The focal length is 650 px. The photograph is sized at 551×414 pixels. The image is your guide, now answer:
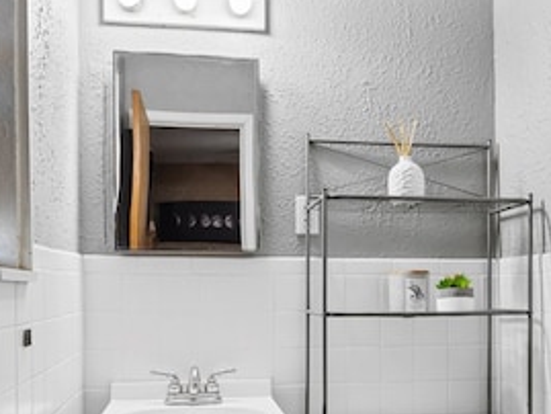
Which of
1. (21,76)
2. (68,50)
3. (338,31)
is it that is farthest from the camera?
(338,31)

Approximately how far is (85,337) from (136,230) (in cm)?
37

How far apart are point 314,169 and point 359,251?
0.32m

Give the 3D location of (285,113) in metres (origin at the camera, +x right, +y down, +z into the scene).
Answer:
(0.04, -0.31, 2.22)

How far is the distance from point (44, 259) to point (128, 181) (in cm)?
65

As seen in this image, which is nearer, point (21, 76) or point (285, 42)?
point (21, 76)

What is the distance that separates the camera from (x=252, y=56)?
87.9 inches

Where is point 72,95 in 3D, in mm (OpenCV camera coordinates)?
(-604, -325, 2005)

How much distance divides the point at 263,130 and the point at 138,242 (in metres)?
0.56

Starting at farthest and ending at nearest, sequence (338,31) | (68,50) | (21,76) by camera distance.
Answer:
1. (338,31)
2. (68,50)
3. (21,76)

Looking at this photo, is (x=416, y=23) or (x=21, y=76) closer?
(x=21, y=76)

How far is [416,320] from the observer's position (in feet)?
6.95

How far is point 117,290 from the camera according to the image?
2071 millimetres

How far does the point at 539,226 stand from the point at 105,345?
1.40 m

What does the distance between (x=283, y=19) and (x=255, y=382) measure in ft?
4.00

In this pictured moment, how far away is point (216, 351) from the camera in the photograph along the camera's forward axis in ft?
6.82

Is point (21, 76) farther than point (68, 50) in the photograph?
No

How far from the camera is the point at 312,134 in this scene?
2.22 meters

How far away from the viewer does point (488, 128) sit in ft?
7.54

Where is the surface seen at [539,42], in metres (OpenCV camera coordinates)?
(0.81, -0.50, 2.02)

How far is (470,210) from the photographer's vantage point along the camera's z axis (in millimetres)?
2227

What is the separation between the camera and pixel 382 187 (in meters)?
2.23

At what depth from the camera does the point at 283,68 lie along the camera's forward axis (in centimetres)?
224
